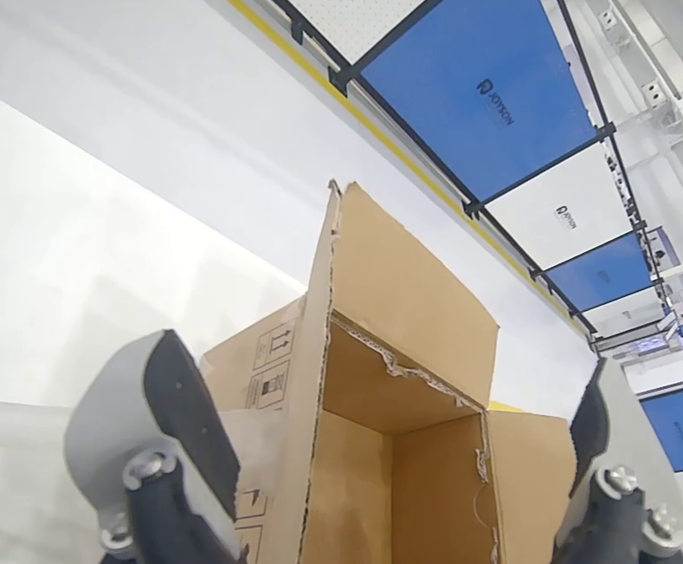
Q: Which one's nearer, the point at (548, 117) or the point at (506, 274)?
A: the point at (548, 117)
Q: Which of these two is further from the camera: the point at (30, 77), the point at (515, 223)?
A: the point at (515, 223)
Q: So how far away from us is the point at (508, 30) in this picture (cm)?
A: 218 centimeters
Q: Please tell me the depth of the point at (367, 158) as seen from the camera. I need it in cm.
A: 229 centimeters
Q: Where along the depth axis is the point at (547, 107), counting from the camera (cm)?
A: 253 centimeters
